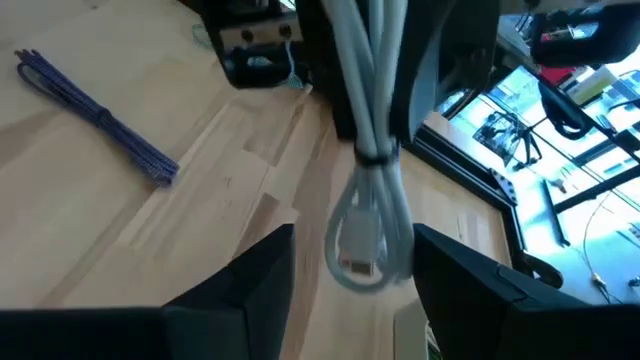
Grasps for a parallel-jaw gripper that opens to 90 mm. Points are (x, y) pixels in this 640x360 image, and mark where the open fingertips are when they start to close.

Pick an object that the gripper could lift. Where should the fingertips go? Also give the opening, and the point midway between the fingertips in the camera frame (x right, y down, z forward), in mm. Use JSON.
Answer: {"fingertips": [[81, 129], [116, 113]], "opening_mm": 36, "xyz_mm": [-207, -55, 294]}

